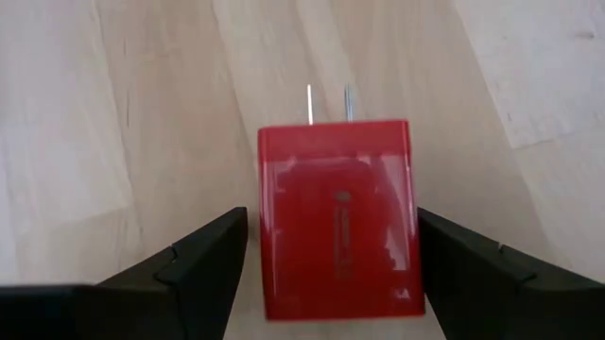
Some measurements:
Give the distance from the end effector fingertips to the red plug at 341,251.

1.0 inches

